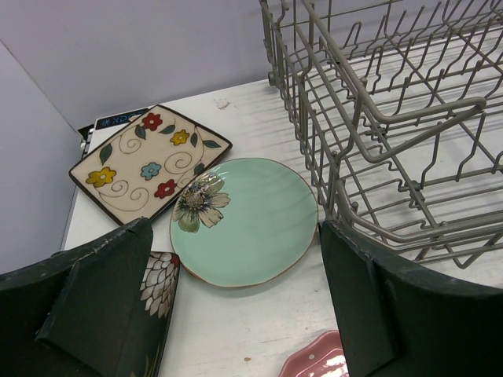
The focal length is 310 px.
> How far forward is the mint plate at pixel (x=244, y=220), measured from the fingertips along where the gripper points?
15.6cm more.
